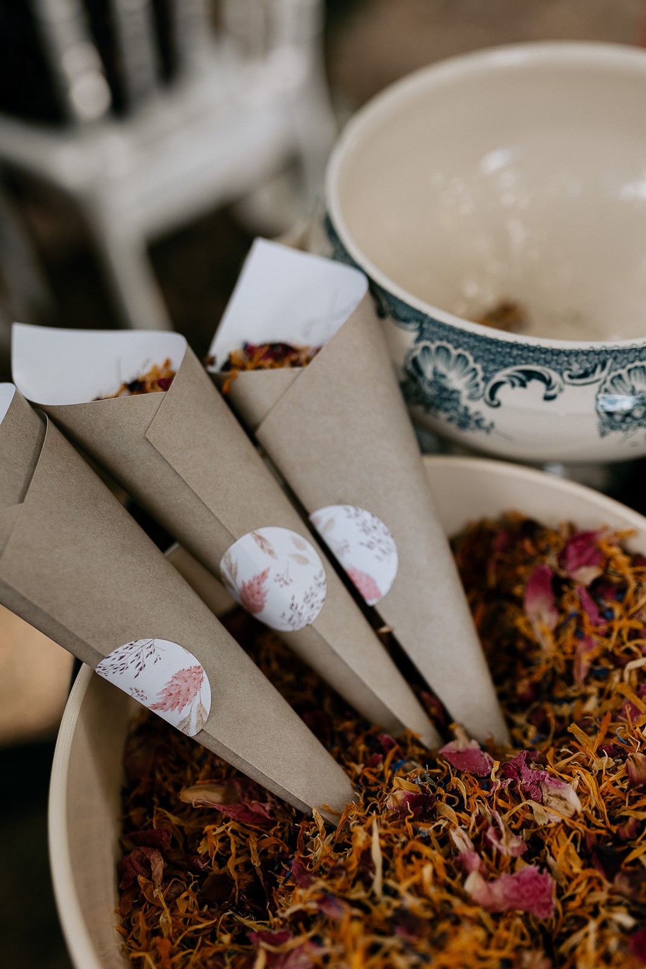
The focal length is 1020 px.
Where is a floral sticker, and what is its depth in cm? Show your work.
Position in the image: (161, 681)
Edge pixels: (113, 650), (208, 710)
Apparent size = sqrt((208 - 113)^2 + (710 - 650)^2) = 112 px
Physical size ≈ 3.6 cm
Depth = focal length * physical size / apparent size = 1020 * 3.6 / 112 = 32.8 cm
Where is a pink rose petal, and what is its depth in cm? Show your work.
Position in the image: (514, 891)
Edge pixels: (465, 889), (553, 894)
Apparent size = sqrt((553 - 465)^2 + (894 - 889)^2) = 88 px
Physical size ≈ 2.6 cm
Depth = focal length * physical size / apparent size = 1020 * 2.6 / 88 = 30.1 cm
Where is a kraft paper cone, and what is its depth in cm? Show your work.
Position in the image: (358, 460)
Edge pixels: (257, 240), (481, 739)
Apparent size = sqrt((481 - 257)^2 + (739 - 240)^2) = 547 px
Physical size ≈ 19.8 cm
Depth = focal length * physical size / apparent size = 1020 * 19.8 / 547 = 36.9 cm
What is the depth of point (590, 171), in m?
0.474
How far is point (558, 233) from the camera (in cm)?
46.7
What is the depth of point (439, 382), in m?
0.384
